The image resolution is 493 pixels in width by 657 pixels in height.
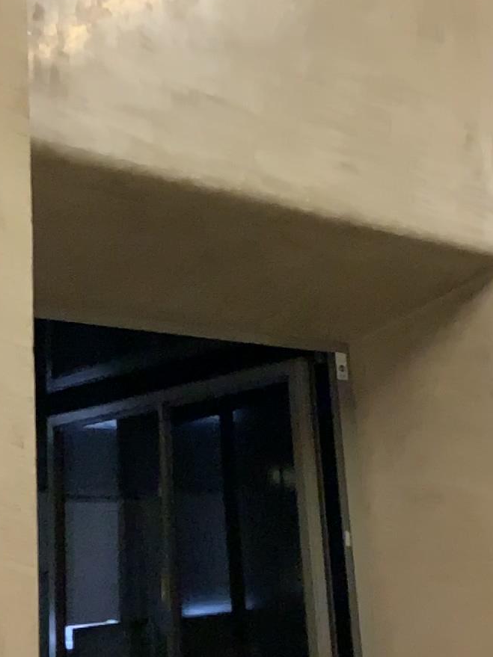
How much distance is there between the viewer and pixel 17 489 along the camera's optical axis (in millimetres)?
2170

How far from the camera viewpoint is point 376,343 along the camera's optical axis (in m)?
3.95

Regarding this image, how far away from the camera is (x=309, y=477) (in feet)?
13.1

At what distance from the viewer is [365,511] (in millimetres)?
3914

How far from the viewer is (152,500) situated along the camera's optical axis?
174 inches

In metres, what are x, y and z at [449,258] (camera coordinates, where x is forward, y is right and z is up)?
(3.66, 0.62, 0.21)

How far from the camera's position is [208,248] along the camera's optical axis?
3197 millimetres

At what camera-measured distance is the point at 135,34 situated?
2867 mm

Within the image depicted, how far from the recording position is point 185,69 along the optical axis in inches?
117

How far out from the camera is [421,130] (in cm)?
362
